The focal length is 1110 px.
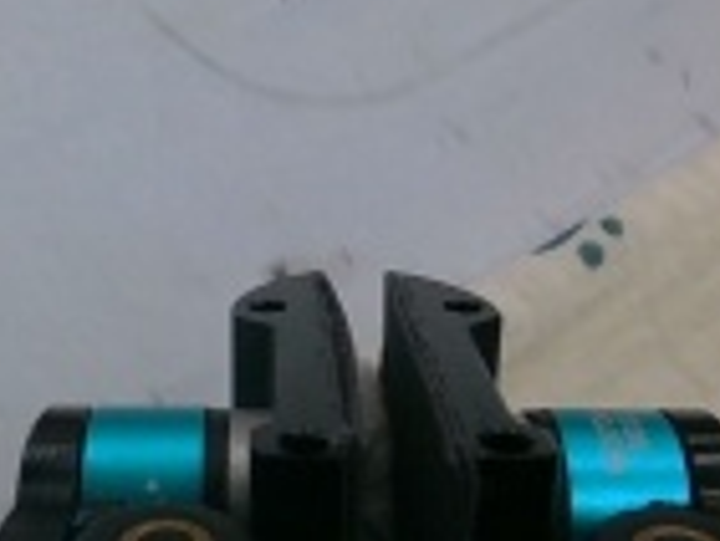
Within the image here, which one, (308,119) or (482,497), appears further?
(308,119)

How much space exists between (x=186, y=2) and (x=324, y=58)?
0.025 meters

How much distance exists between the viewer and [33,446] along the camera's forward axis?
0.080 meters

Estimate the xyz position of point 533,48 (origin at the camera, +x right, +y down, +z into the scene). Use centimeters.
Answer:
(2.9, -3.8, 19.7)

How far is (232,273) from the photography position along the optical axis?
6.05 inches

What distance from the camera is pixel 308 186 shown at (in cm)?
16.6

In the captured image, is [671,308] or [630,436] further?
[671,308]

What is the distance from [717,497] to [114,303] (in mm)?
89

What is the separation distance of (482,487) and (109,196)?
9.5 cm

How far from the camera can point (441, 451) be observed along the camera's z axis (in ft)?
0.269

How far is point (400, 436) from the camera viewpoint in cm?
9.5

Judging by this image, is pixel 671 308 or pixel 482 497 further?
pixel 671 308

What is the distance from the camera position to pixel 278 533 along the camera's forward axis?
0.254ft

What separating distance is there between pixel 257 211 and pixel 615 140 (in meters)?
0.064

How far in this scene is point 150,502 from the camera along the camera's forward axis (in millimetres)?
79

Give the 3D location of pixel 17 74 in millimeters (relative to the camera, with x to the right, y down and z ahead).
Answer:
(-53, -30, 166)

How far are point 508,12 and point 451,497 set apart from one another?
13.9 cm

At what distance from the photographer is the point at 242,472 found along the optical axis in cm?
8.1

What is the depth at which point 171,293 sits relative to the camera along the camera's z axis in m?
0.149

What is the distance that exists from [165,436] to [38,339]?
6.5cm

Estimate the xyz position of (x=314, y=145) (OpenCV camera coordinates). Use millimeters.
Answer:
(-8, -19, 171)
